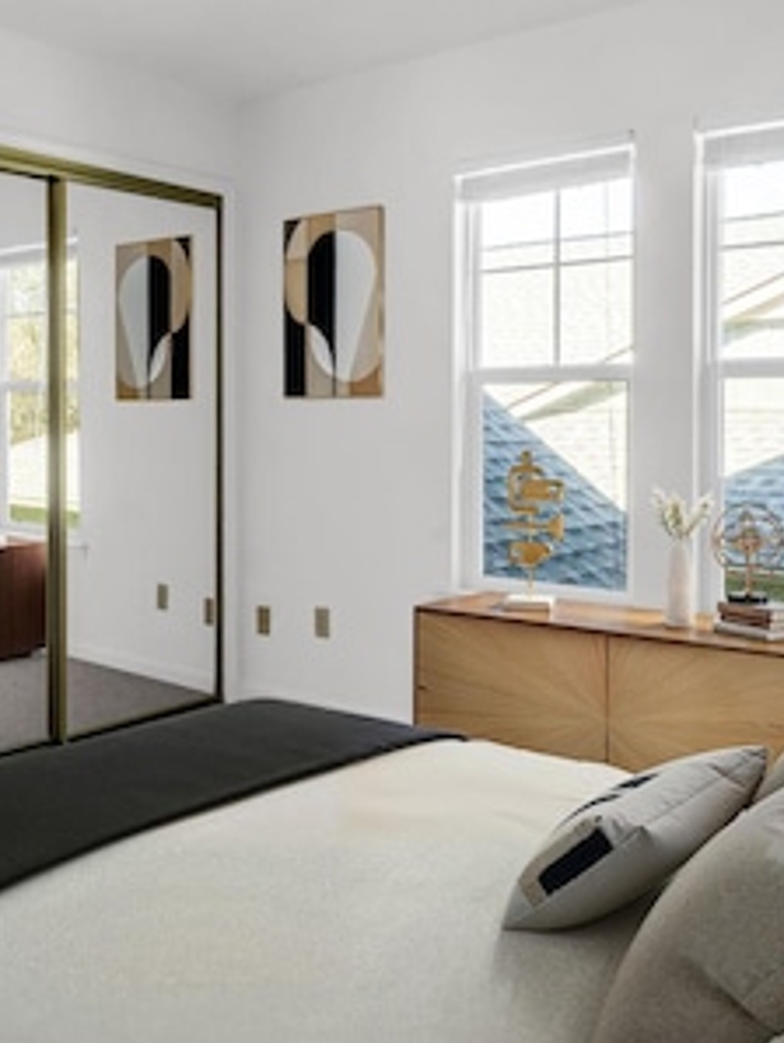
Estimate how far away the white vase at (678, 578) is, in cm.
359.6
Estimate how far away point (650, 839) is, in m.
1.562
